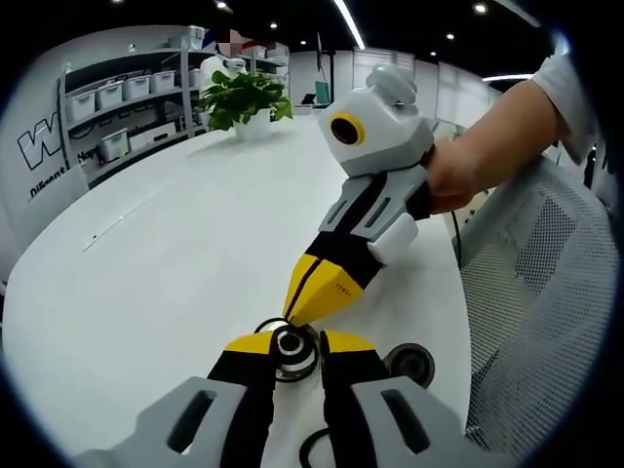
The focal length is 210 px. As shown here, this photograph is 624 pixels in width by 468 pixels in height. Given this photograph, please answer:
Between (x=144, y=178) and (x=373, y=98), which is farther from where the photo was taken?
(x=144, y=178)

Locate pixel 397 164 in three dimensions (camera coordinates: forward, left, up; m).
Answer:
(0.130, -0.065, 0.052)

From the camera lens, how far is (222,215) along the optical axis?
0.951 feet

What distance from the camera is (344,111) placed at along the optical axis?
120 mm

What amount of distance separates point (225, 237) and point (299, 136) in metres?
0.678

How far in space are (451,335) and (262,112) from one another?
2.703 feet

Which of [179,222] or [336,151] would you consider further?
[179,222]

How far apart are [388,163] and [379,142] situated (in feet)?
0.060

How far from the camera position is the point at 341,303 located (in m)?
0.125

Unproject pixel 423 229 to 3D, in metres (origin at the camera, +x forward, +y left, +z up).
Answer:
(0.265, -0.171, 0.011)

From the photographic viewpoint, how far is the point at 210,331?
0.148 m

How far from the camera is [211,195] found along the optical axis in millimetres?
347

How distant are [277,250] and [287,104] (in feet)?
2.031

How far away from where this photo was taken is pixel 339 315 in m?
0.166

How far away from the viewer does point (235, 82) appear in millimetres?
565

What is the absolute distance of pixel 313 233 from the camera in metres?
0.256

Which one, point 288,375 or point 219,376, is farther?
point 288,375

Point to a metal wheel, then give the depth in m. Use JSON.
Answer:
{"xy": [291, 353], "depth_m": 0.120}
